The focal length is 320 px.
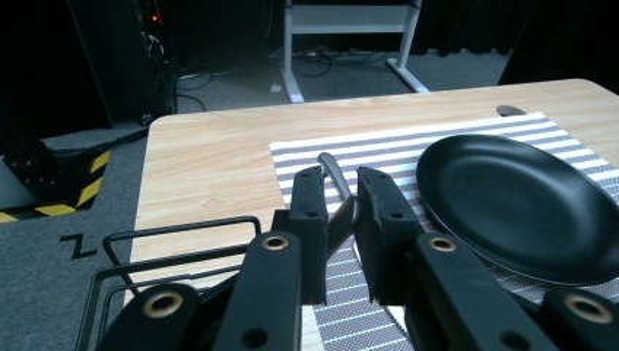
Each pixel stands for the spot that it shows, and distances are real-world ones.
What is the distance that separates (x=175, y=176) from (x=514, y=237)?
0.367 m

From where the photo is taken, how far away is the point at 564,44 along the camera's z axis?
124.8 cm

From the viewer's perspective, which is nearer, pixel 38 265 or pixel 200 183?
pixel 200 183

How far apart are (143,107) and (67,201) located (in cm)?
48.3

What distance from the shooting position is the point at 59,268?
2.972 ft

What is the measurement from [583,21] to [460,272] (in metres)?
1.628

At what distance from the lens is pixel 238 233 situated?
1.022 feet

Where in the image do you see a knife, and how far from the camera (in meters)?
[330, 167], 0.382 meters

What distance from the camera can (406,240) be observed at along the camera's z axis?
76mm

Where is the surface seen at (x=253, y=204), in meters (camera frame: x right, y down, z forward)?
(-0.061, 0.029, 0.339)

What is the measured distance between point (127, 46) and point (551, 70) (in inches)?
66.69

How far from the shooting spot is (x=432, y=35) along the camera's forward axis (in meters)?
2.204

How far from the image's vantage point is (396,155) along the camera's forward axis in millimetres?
412

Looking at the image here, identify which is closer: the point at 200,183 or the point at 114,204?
the point at 200,183

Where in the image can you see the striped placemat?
[394,146]

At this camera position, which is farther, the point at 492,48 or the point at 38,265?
the point at 492,48

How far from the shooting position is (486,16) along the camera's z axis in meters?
2.182

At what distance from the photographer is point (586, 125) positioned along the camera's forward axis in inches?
19.63

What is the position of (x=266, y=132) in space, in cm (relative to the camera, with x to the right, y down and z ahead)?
(-6.0, -6.0, 43.1)
